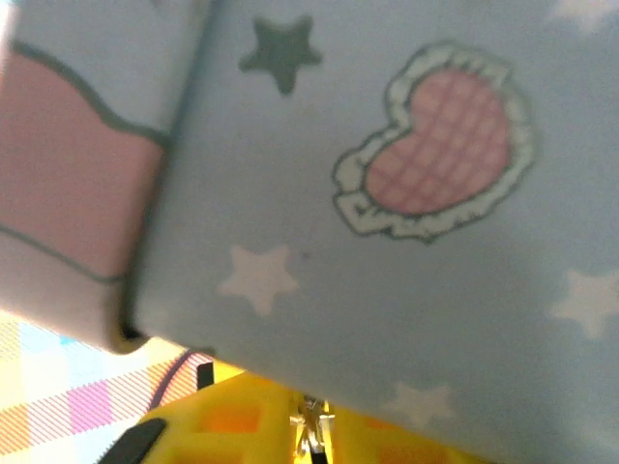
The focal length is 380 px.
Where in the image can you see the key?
[310,432]

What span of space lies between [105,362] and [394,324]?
86.8 centimetres

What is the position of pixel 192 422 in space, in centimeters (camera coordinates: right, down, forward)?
(-1.9, 3.3, 6.6)

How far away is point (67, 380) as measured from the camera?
2.522 ft

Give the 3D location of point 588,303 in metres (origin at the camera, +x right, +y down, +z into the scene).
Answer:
(0.035, 0.009, 0.046)

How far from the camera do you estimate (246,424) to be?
2.63 inches

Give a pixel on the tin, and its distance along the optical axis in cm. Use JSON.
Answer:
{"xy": [386, 290], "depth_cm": 5.1}

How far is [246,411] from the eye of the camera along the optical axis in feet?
0.226

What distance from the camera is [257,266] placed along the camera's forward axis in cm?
5.3

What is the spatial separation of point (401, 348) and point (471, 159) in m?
0.027

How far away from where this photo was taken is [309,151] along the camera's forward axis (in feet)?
0.164

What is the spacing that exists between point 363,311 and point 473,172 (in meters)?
0.023

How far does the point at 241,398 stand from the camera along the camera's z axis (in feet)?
0.236

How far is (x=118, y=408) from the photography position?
0.748 metres

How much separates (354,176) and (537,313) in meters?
0.029

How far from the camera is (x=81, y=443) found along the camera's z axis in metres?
0.740
